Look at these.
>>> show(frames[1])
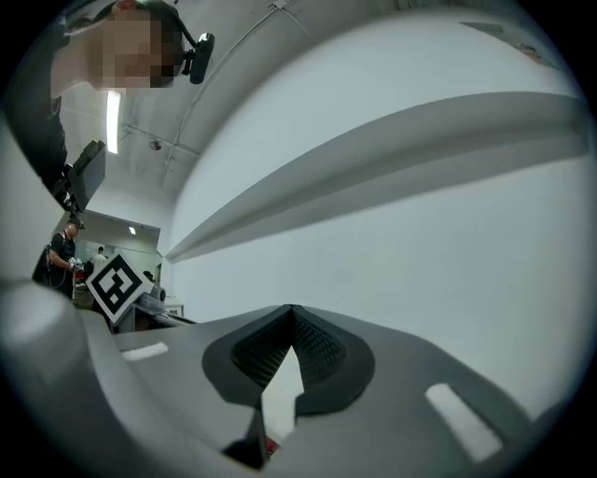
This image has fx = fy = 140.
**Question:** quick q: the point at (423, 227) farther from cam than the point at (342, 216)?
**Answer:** no

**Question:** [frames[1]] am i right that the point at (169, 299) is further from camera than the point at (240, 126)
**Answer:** yes

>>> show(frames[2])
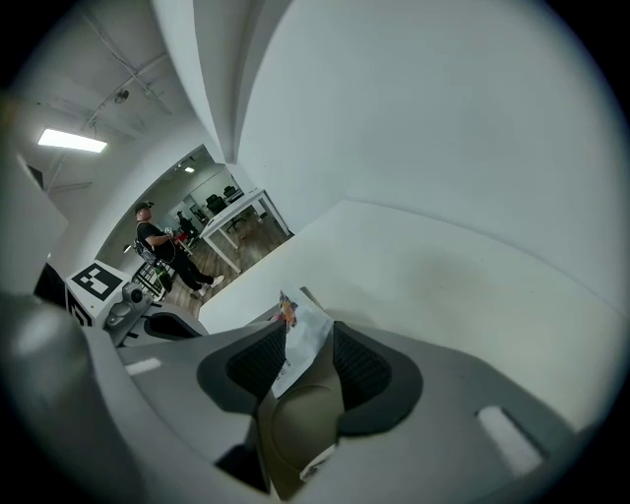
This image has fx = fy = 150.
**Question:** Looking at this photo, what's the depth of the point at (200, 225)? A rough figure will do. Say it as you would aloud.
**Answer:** four thousand three hundred forty-three millimetres

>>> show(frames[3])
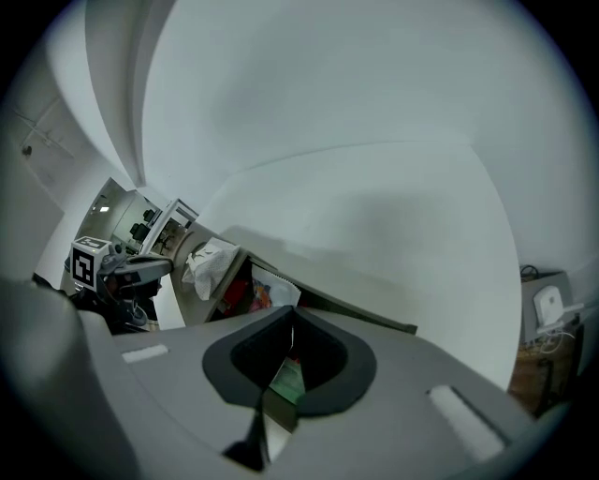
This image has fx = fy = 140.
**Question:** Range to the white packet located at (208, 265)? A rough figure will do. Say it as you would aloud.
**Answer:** one hundred twenty-five millimetres

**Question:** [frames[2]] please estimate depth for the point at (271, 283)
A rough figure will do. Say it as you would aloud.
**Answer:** three hundred forty-one millimetres

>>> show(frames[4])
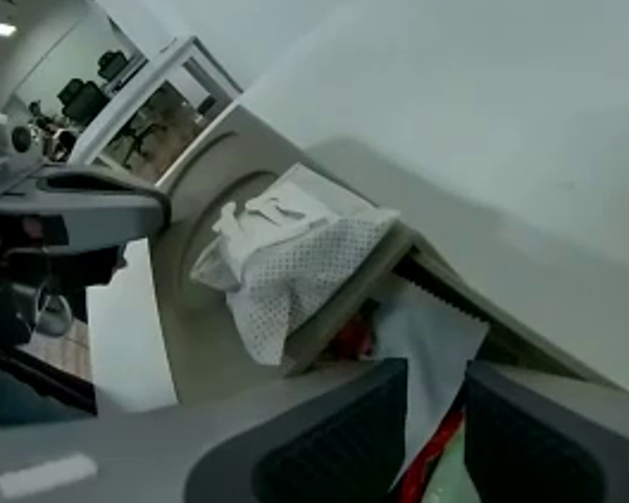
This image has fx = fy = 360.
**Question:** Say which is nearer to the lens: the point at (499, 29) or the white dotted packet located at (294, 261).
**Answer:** the white dotted packet located at (294, 261)

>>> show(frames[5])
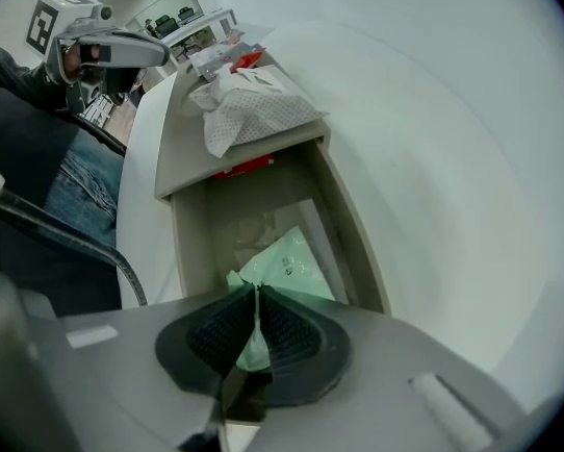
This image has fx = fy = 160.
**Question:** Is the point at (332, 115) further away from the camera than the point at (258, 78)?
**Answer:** yes

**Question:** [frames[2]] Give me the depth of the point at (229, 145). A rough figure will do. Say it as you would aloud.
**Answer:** one thousand six hundred twenty-six millimetres

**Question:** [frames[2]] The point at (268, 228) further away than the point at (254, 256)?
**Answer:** yes

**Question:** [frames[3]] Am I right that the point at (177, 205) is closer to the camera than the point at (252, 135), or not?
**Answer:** no

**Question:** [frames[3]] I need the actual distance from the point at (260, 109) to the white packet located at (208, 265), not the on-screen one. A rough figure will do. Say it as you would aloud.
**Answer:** three hundred eighty-seven millimetres

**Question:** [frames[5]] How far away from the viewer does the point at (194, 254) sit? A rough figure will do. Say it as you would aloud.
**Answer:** ninety-nine millimetres

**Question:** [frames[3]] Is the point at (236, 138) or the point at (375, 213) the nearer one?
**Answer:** the point at (375, 213)

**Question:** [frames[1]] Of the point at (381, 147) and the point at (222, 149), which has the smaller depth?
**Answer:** the point at (381, 147)

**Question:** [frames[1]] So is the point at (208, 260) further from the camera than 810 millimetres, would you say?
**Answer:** yes

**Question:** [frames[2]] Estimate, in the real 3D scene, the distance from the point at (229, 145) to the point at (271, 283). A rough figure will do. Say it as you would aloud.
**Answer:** two thousand one hundred ninety-one millimetres

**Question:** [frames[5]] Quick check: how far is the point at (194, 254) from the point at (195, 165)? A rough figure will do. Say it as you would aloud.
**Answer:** sixty-one millimetres

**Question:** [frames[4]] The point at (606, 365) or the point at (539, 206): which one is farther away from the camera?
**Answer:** the point at (539, 206)

